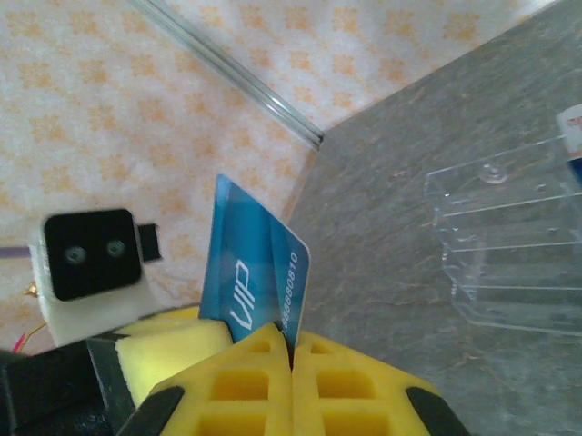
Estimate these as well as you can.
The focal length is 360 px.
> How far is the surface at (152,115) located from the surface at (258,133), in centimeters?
24.0 cm.
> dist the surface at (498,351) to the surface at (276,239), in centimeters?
28.0 cm.
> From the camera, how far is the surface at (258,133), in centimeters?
84.4 cm.
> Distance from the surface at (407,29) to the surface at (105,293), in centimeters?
59.7 cm.
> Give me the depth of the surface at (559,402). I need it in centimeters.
24.1 cm.
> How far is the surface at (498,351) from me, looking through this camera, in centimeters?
28.8 cm.
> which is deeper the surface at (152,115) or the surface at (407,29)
The surface at (152,115).
